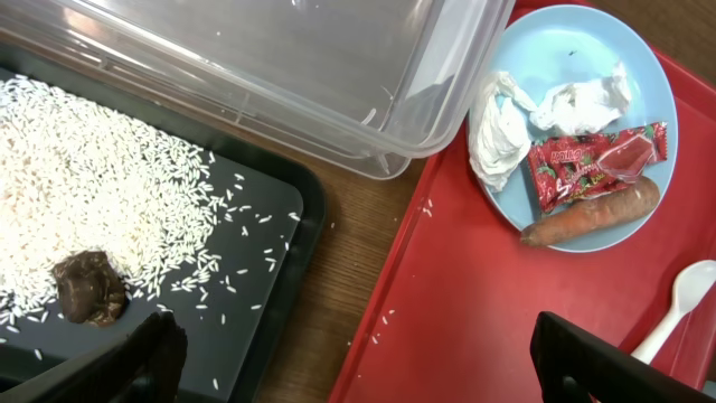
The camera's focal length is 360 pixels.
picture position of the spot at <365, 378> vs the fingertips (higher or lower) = lower
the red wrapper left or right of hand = right
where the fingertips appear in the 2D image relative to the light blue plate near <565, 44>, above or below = below
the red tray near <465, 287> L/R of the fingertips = right
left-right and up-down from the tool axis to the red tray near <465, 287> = right: 80 mm; down: 103 mm
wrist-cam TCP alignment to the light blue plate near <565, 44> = right: 165 mm; up: 59 mm
